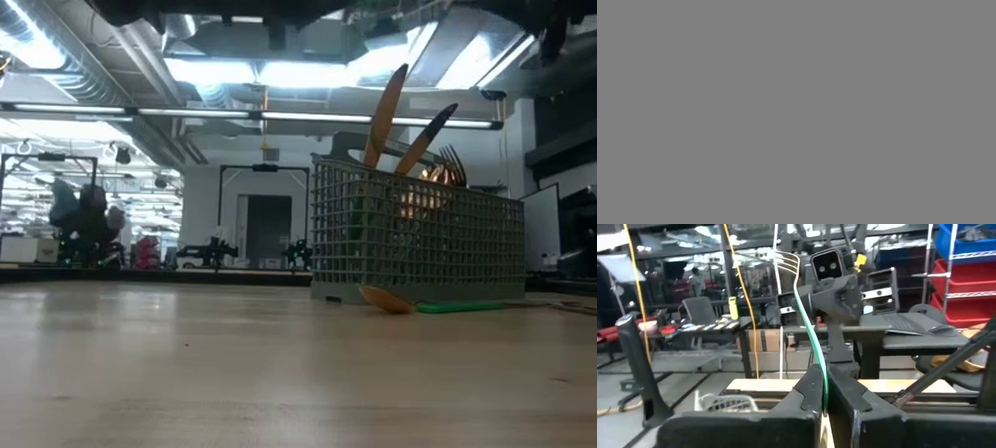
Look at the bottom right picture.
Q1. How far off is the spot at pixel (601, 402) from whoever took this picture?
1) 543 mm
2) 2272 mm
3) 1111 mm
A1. 2)

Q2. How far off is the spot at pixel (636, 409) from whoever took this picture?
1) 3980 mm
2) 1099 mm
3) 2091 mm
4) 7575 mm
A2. 3)

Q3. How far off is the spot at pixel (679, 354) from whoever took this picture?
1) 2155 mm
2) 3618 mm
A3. 2)

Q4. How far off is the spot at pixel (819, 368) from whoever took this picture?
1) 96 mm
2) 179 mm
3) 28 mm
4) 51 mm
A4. 1)

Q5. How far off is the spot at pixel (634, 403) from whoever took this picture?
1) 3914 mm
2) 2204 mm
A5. 2)

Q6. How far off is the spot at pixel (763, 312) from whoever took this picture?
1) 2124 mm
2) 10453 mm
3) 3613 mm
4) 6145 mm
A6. 3)

